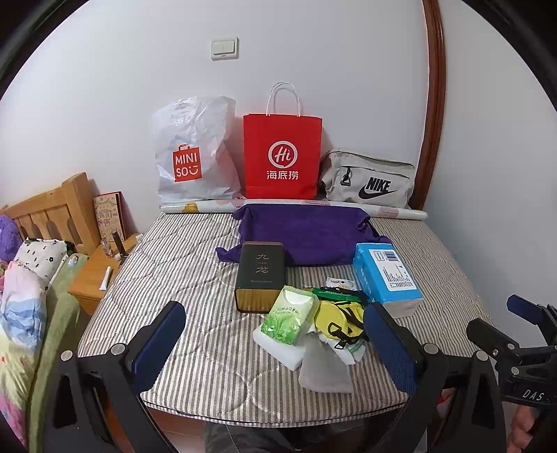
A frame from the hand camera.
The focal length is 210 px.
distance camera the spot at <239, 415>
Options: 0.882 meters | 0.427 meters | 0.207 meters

0.207 meters

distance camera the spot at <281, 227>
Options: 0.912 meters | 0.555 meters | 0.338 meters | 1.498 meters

0.555 meters

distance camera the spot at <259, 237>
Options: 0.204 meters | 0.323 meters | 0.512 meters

0.512 meters

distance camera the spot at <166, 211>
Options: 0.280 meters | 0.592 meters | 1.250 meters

0.592 meters

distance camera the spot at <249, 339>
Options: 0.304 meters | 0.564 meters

0.304 meters

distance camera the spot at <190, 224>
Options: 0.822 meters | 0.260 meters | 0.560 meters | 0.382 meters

0.560 meters

